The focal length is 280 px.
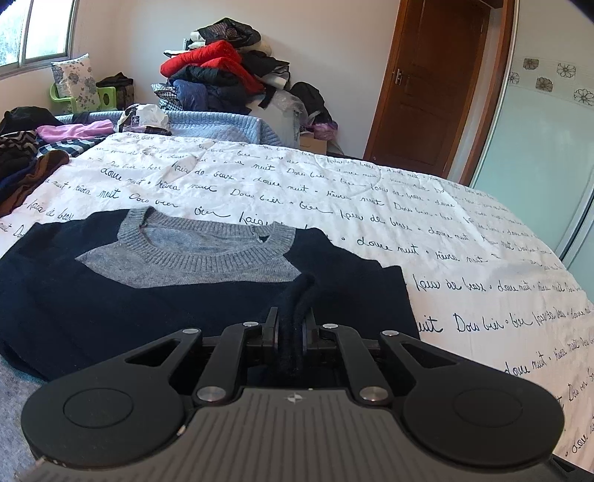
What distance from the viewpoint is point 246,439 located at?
4.3 centimetres

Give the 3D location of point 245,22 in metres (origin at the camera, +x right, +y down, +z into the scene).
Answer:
(-0.401, -1.910, 1.727)

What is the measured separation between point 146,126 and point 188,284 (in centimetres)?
79.6

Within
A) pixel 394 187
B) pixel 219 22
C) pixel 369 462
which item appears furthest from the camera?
pixel 219 22

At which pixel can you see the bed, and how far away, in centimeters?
(446, 230), 43.5 centimeters

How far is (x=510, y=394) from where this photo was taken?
4.6cm

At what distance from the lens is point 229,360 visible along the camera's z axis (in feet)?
0.25

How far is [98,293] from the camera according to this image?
0.654 ft

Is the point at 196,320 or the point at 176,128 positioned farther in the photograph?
the point at 176,128

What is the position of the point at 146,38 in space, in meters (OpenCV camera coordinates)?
(-1.375, -1.962, 1.738)

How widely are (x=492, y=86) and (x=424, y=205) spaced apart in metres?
1.27

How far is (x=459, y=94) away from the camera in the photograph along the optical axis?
6.392 feet

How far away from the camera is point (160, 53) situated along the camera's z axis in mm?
1854

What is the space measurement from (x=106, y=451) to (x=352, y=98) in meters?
2.54

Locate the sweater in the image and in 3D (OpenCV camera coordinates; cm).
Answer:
(186, 282), at (-9.9, 3.1, 24.1)

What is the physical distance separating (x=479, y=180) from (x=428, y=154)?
120.4 centimetres

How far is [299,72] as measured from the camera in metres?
2.00

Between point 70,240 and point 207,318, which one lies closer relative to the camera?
point 207,318

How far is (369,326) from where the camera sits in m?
0.23
